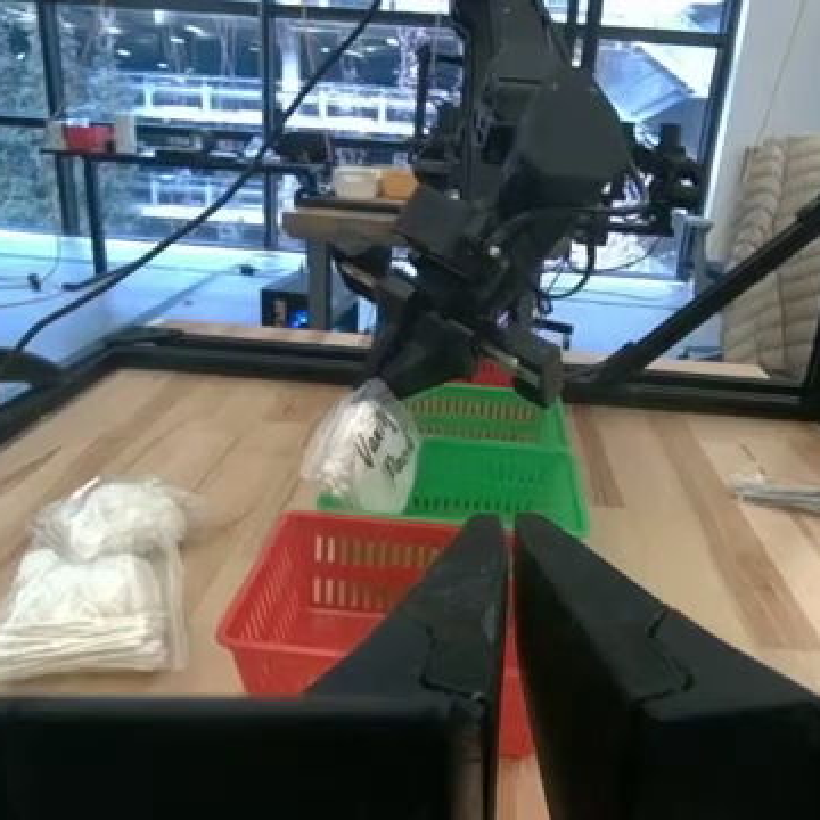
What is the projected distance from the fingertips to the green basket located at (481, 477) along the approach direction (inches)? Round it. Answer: 14
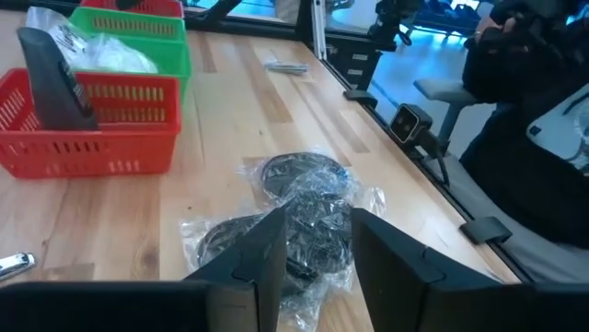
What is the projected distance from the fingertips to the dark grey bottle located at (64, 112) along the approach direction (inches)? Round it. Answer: 6
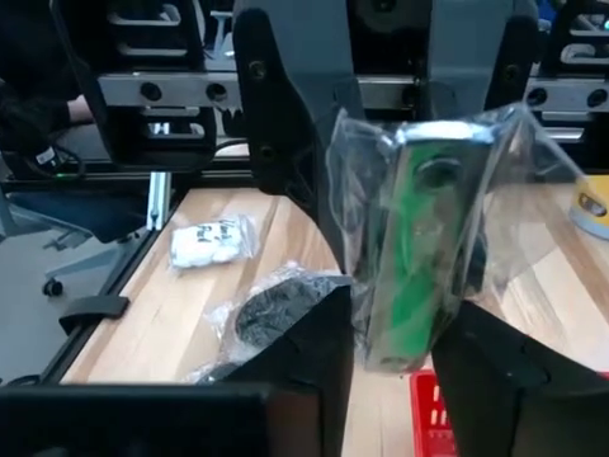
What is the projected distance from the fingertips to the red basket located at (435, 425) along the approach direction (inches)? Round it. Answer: 5
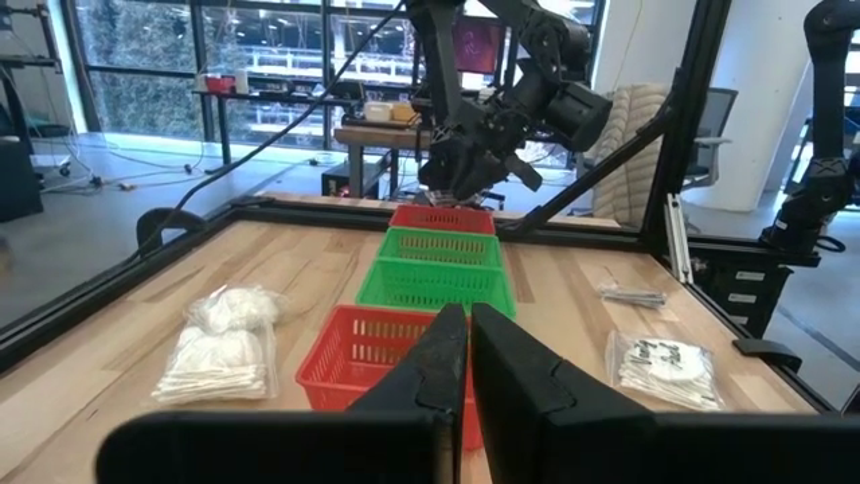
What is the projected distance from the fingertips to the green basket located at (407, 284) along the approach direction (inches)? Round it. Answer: 15
